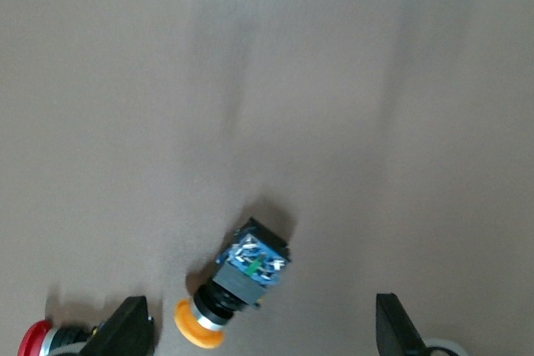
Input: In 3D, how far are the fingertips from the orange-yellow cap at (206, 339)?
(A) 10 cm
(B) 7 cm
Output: A
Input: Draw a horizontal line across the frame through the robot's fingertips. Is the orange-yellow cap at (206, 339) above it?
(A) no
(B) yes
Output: A
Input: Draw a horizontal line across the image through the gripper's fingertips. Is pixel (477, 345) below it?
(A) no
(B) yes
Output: B
